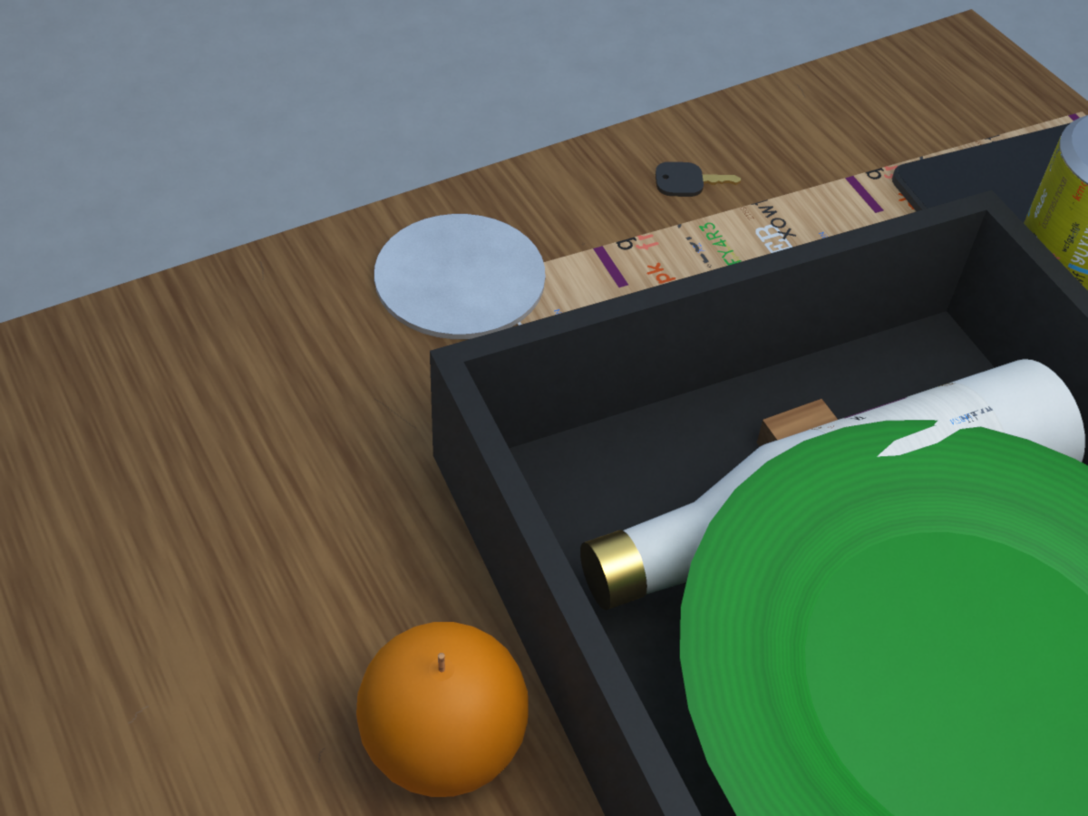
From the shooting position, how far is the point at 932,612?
53.8 centimetres

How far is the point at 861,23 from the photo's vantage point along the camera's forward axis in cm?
223.9

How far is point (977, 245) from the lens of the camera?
674mm

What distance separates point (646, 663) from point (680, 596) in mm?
38

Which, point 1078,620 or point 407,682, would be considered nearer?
point 407,682

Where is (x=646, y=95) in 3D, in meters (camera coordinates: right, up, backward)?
(0.161, 0.489, -2.086)

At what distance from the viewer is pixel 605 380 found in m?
0.633

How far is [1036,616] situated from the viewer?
0.542m

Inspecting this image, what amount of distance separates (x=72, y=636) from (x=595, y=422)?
10.18 inches

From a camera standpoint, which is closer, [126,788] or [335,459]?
[126,788]

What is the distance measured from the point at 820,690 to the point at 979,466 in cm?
13.4

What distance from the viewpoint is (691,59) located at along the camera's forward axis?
84.74 inches

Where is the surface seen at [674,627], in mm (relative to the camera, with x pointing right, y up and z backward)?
(57, -96, -582)

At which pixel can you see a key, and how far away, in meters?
[686,179], 0.776 meters

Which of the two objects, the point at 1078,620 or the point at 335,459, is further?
the point at 335,459

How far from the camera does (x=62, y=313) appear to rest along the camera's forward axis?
69.1cm

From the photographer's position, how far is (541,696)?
22.15 inches

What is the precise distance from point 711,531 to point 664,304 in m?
0.121
